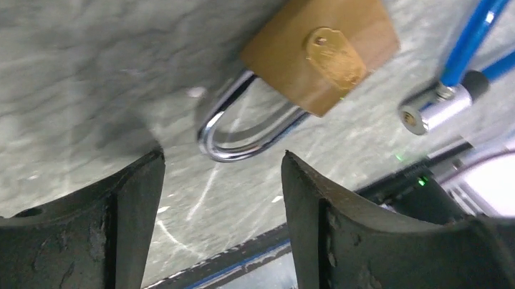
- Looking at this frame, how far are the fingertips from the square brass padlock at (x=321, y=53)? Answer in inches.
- Close to 2.6 inches.
